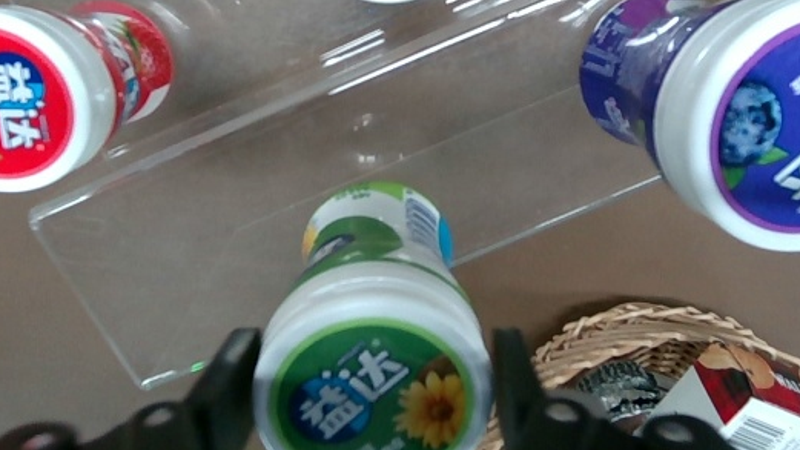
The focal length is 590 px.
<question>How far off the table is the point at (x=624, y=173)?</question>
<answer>14.6 centimetres.</answer>
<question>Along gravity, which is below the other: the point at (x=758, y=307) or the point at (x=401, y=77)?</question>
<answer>The point at (x=758, y=307).</answer>
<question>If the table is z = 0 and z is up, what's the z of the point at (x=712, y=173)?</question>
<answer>23.1 centimetres.</answer>
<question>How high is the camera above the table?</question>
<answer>34.4 centimetres.</answer>
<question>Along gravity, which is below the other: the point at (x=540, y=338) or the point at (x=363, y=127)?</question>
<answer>The point at (x=540, y=338).</answer>
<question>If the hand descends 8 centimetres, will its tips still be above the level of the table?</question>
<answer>Yes.</answer>
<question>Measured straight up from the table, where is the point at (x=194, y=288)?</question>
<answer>14.7 centimetres.</answer>
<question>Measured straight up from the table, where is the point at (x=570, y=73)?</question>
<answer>14.7 centimetres.</answer>
